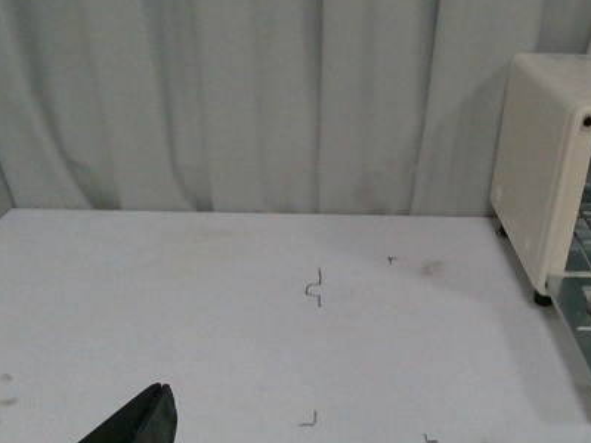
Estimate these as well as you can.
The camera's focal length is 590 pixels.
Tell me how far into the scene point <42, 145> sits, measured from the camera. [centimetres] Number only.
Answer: 68.8
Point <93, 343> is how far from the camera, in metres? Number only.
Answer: 0.530
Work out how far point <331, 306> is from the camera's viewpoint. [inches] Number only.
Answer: 22.2
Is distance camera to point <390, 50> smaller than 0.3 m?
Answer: No
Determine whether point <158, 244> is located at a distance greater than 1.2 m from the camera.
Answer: No
